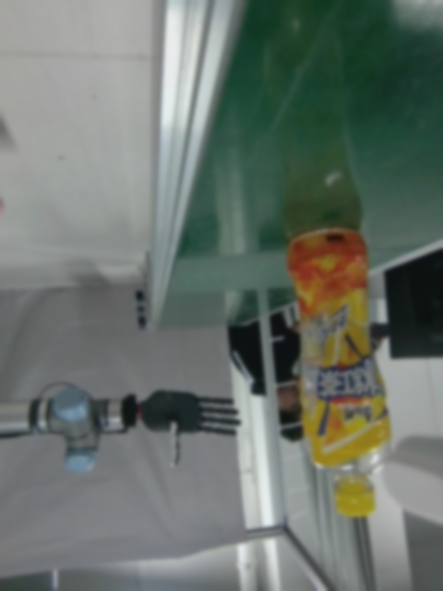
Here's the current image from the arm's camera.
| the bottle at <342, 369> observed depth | 1 foot |
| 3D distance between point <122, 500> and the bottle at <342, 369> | 4 feet |
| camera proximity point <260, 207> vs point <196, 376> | point <260, 207> |
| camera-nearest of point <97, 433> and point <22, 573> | point <97, 433> |
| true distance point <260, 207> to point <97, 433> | 3 feet |
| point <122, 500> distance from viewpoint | 5 feet |
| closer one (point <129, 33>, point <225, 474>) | point <129, 33> |
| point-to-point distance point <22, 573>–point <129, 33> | 5 feet |
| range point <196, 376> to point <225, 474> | 1 foot |
